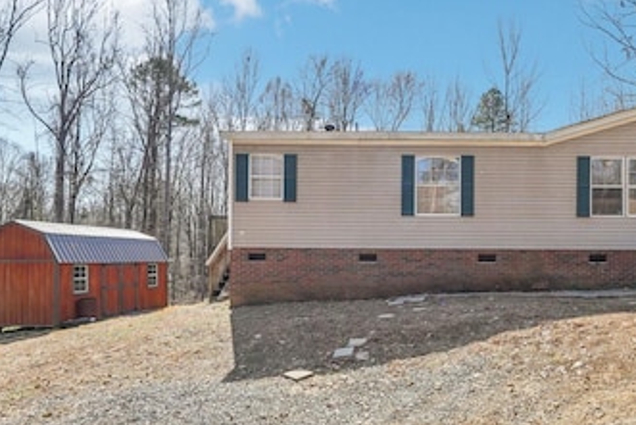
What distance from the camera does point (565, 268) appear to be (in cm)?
1207

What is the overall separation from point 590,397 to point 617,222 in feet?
24.1

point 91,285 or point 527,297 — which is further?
point 91,285

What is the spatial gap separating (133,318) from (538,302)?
1094cm

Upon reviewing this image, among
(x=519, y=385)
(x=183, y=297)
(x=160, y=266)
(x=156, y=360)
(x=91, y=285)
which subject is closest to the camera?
(x=519, y=385)

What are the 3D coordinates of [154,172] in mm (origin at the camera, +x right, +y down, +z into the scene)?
(-7623, -1852, 30687)

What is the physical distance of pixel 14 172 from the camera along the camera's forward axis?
1611 inches

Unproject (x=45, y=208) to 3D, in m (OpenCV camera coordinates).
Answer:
(-15.97, -0.08, 39.14)

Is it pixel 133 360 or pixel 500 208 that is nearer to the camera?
pixel 133 360

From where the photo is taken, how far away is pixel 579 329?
805 centimetres

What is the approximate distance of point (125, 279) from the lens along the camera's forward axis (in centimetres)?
1973

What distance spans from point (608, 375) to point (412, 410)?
7.45 feet

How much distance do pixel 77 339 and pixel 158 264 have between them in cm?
857

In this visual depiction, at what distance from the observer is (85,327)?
1565 cm

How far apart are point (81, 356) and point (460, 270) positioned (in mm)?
7436

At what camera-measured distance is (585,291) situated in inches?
463

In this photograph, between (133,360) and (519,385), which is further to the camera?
(133,360)

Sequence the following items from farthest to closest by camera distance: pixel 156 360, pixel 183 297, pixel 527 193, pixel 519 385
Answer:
pixel 183 297 → pixel 527 193 → pixel 156 360 → pixel 519 385

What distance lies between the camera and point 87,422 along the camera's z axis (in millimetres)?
7637

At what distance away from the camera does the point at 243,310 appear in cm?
1270

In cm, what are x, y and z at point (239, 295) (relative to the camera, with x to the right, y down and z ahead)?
(-161, 179, 1312)

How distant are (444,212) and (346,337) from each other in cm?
431

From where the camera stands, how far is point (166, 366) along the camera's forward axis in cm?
979
